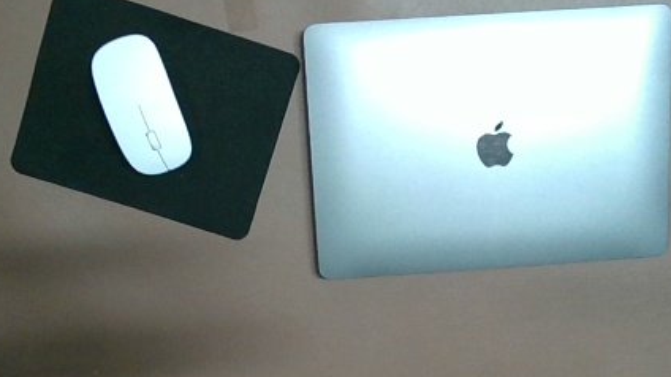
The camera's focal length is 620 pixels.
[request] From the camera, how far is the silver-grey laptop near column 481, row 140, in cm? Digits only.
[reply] 51.0
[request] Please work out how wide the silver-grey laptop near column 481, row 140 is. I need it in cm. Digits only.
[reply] 21.1
